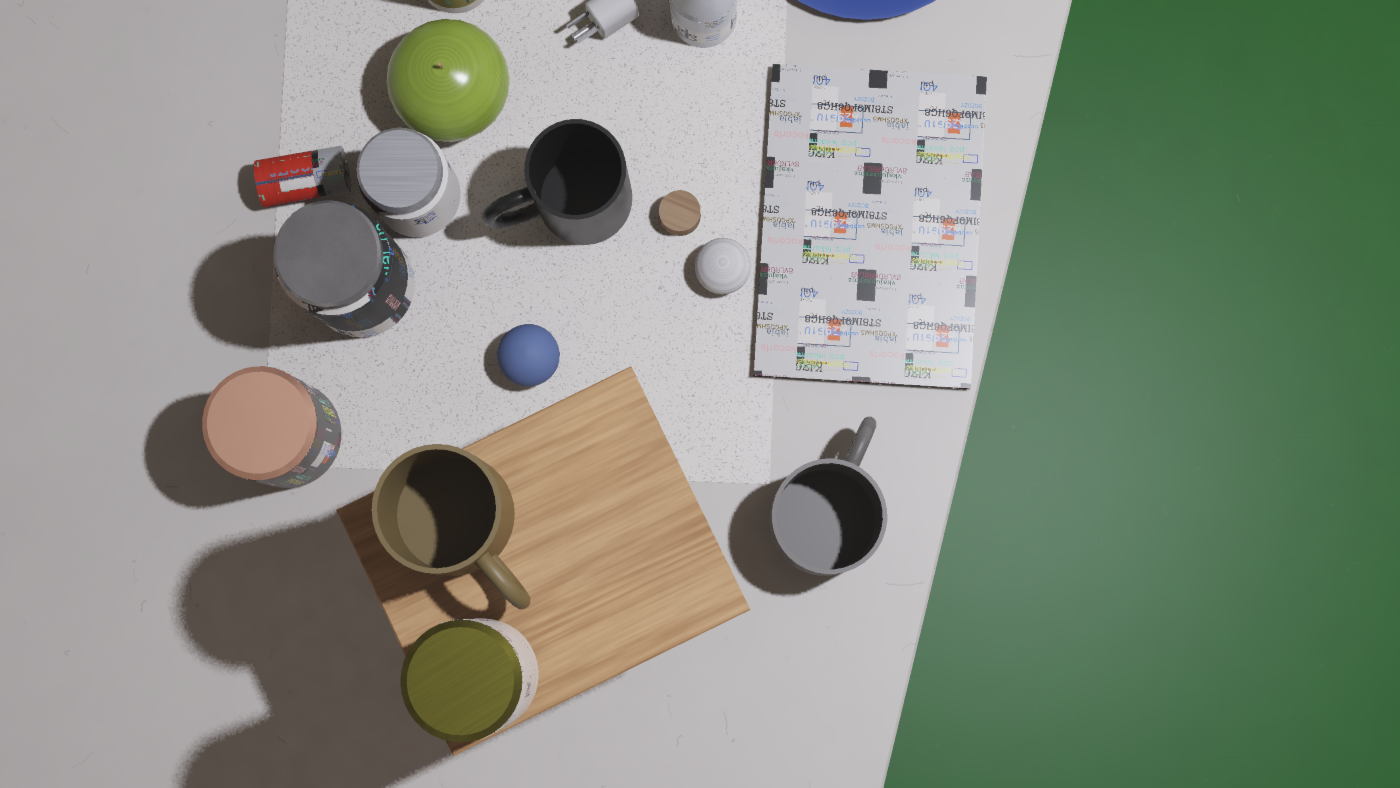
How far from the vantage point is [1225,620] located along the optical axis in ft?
7.833

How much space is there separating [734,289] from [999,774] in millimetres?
937

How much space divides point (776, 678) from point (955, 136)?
394 millimetres

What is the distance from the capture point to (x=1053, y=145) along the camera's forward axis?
2.433 meters

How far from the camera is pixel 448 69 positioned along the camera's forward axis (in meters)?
1.568

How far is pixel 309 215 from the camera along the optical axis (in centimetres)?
148.6

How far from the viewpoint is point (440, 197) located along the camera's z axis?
5.104 feet

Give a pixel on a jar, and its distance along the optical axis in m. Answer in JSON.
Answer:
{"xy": [343, 268], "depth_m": 1.483}

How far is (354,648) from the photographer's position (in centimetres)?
161.1

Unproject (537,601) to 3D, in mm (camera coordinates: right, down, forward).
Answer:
(-96, 123, 1392)

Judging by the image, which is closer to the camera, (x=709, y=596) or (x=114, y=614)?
(x=709, y=596)

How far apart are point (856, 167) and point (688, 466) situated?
23.7cm

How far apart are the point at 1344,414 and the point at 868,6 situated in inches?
38.85

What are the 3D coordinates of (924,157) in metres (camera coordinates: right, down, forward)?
(0.155, -0.164, 1.627)

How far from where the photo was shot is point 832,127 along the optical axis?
1.630 metres

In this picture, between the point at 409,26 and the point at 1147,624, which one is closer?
the point at 409,26

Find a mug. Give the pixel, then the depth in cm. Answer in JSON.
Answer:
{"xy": [570, 185], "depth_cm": 163.4}

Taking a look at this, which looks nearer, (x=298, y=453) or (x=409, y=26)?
(x=298, y=453)

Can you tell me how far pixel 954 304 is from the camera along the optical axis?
1.618 m
